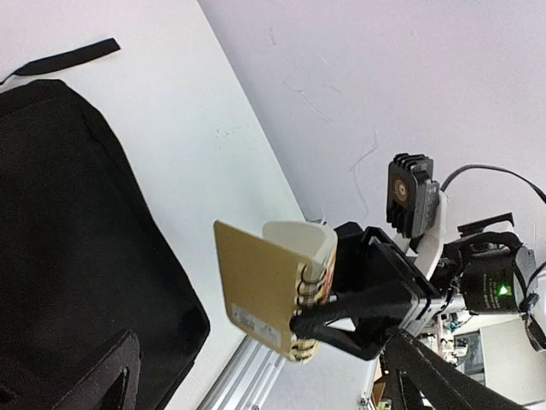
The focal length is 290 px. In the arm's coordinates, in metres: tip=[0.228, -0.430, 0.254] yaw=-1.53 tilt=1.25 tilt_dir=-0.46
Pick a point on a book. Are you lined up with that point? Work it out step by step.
Book: at (277, 273)
Going straight down, the gripper lands at: (103, 335)
Offset right in the image ≈ 0.057 m
Offset up in the image ≈ 0.047 m
Image right, in the arm's axes = (cos(yaw), sin(yaw)) = (cos(-1.53), sin(-1.53)) = (0.041, -0.999)
Image up, in the arm's axes = (-sin(yaw), cos(yaw)) = (0.999, 0.041)
Move = offset right × image right + offset up × image up = 0.057 × (0.041, -0.999) + 0.047 × (0.999, 0.041) = (0.049, -0.055) m
Target = tip + move = (0.228, -0.430) + (0.049, -0.055) = (0.277, -0.485) m
Distance to move = √(0.049² + (-0.055)²) = 0.074 m
Lined up (within 0.02 m)? 0.074 ≥ 0.02, so no
